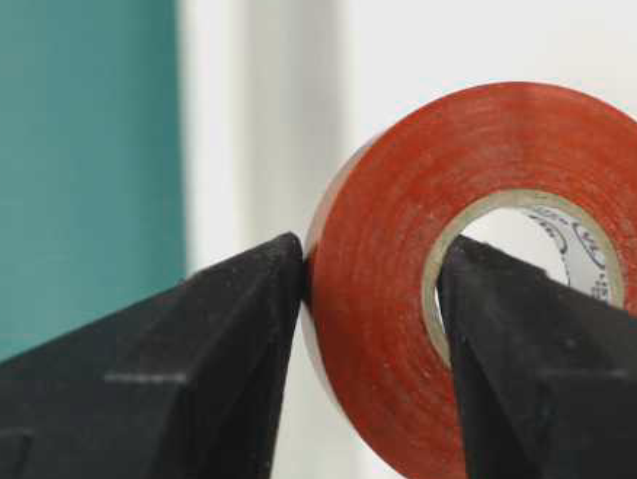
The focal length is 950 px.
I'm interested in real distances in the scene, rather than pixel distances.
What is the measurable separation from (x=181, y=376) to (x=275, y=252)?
0.167 feet

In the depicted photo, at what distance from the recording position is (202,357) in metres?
0.096

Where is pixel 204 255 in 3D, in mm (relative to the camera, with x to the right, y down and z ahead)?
(-27, 4, 229)

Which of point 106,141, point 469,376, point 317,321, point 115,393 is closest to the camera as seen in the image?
point 115,393

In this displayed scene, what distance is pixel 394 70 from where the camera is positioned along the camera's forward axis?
243mm

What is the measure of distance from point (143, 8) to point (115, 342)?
0.496ft

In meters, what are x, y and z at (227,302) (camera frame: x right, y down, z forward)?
(-0.011, 0.008, 0.115)

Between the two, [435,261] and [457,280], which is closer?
[457,280]

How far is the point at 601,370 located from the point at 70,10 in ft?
0.591

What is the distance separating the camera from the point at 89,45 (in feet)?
0.760

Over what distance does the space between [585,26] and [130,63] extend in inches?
4.77

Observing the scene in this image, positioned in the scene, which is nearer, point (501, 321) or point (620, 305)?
point (501, 321)

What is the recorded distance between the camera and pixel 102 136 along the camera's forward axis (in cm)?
23.2

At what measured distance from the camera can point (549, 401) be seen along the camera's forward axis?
0.283 feet

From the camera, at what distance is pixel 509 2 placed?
9.84 inches

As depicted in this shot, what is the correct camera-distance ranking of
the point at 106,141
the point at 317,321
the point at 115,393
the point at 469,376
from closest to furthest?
the point at 115,393 → the point at 469,376 → the point at 317,321 → the point at 106,141

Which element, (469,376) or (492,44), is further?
(492,44)

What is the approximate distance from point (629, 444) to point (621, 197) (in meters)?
0.092

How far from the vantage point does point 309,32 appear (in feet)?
0.785

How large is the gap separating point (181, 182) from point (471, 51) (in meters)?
0.083

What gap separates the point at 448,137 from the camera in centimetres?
15.5

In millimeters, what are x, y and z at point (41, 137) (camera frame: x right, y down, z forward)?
(-66, -24, 229)

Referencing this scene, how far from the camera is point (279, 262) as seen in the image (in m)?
0.135
